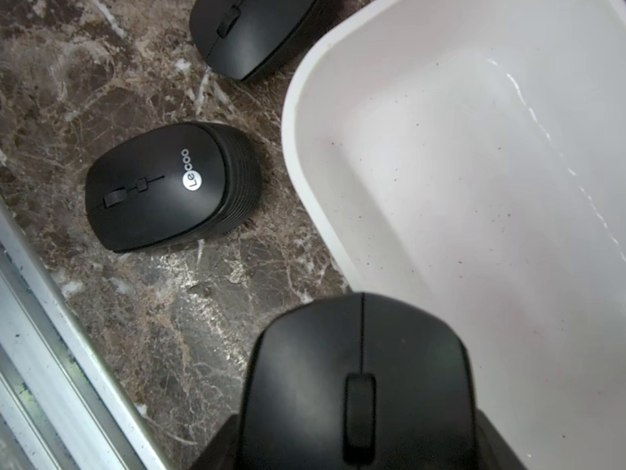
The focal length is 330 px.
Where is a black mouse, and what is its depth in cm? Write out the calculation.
Pixel: (174, 188)
Endpoints: (85, 200), (259, 168)
Span in the image = sqrt((259 - 85)^2 + (200 - 168)^2) = 177 px
Physical span ≈ 9.8 cm
Distance from the camera = focal length * physical span / span in the image = 330 * 9.8 / 177 = 18.3 cm
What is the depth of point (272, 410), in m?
0.071
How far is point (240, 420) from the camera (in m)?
0.071
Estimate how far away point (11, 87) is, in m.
0.205
